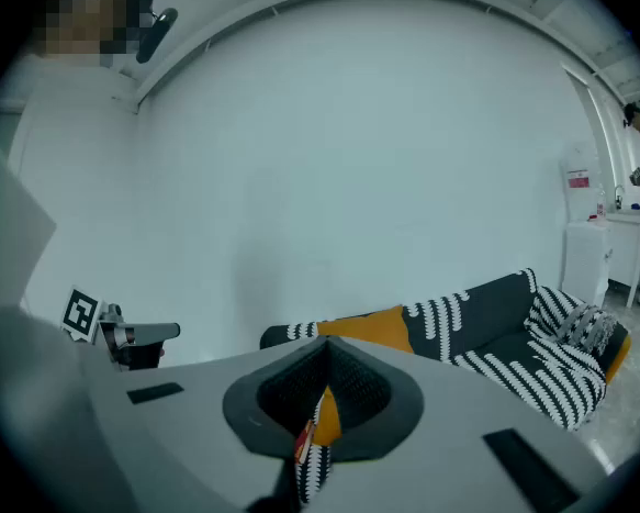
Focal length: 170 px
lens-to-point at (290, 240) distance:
779 millimeters.
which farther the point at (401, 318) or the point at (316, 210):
The point at (316, 210).
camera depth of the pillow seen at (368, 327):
618 millimeters.
